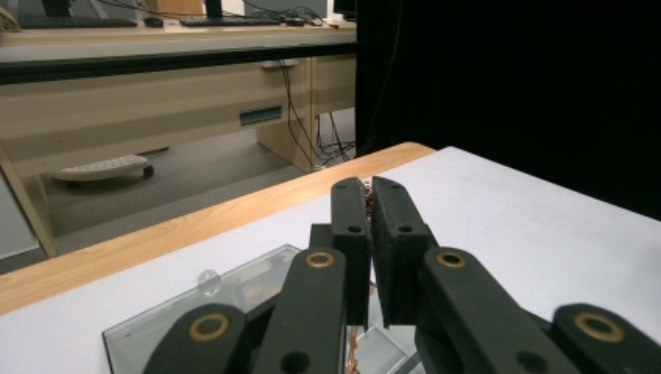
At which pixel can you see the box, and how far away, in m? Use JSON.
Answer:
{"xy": [236, 290], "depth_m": 0.317}

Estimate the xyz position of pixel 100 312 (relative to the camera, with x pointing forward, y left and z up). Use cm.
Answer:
(29.4, 20.2, -11.0)

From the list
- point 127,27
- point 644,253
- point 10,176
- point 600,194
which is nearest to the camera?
point 644,253

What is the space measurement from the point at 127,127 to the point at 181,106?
0.655ft

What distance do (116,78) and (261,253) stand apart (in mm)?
1055

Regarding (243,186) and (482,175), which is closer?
(482,175)

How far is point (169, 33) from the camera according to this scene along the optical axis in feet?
3.696

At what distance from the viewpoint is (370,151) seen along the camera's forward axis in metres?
1.535

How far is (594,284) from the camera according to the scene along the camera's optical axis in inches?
13.50

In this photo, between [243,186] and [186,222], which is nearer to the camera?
[186,222]

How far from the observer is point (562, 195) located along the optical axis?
49.8 centimetres

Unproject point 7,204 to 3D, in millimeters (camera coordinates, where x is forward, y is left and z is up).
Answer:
(1077, 1039, -57)

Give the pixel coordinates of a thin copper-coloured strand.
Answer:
[367,197]

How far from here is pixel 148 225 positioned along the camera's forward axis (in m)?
1.401

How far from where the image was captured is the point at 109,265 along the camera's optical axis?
0.369m

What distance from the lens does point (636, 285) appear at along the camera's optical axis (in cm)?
34.1

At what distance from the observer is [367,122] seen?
1.494 metres

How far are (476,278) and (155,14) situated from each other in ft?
5.875

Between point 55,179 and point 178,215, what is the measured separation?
2.599ft
